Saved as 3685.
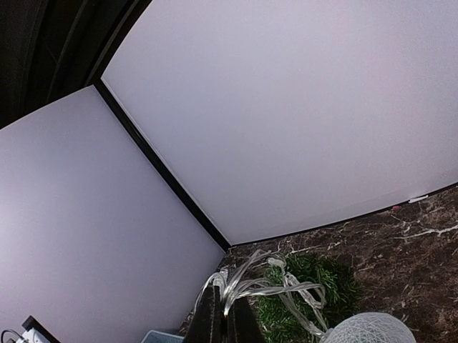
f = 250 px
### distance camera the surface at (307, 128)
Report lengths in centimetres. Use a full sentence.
From where the picture was taken, the surface at (307, 128) is about 65.5 cm away.

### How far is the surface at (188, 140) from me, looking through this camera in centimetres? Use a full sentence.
Looking through the camera, the surface at (188, 140) is about 88.1 cm away.

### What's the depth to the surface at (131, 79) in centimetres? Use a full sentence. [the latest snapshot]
Judging by eye, the surface at (131, 79) is 84.7 cm from the camera.

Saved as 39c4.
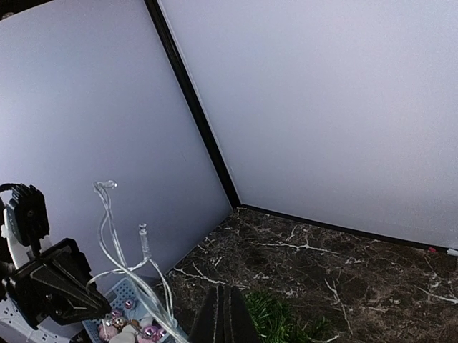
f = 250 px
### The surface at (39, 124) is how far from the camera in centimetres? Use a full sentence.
From where the picture was taken, the surface at (39, 124) is about 51.3 cm away.

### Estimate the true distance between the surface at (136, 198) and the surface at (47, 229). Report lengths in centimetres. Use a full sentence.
The distance of the surface at (136, 198) from the surface at (47, 229) is about 54.7 cm.

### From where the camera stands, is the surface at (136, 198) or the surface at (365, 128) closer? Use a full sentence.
When the surface at (136, 198) and the surface at (365, 128) are compared by distance to the camera, the closer is the surface at (365, 128).

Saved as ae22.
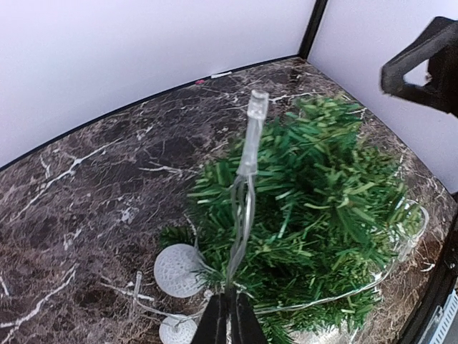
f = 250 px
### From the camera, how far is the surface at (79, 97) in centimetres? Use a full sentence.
The estimated depth of the surface at (79, 97) from the camera is 44.9 cm.

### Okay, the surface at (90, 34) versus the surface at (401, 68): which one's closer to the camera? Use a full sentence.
Between the surface at (90, 34) and the surface at (401, 68), the lens is nearest to the surface at (401, 68).

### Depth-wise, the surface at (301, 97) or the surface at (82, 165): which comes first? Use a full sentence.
Of the surface at (301, 97) and the surface at (82, 165), the lower depth value goes to the surface at (82, 165).

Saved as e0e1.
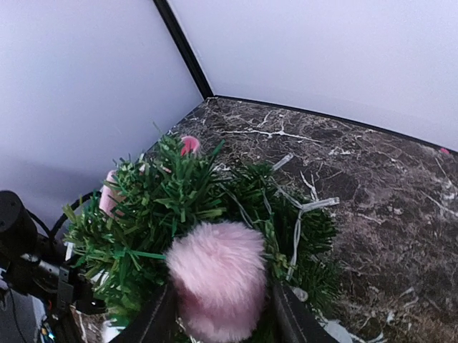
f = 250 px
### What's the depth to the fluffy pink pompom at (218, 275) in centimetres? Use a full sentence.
In this image, the depth of the fluffy pink pompom at (218, 275) is roughly 8.7 cm.

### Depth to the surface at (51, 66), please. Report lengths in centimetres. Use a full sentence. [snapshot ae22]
The surface at (51, 66) has a depth from the camera of 35.7 cm.

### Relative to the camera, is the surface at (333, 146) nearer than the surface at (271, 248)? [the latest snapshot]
no

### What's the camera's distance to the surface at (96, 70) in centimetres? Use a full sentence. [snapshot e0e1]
The z-distance from the camera to the surface at (96, 70) is 57.9 cm.

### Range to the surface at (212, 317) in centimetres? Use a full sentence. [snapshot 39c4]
Judging by eye, the surface at (212, 317) is 6.9 cm from the camera.

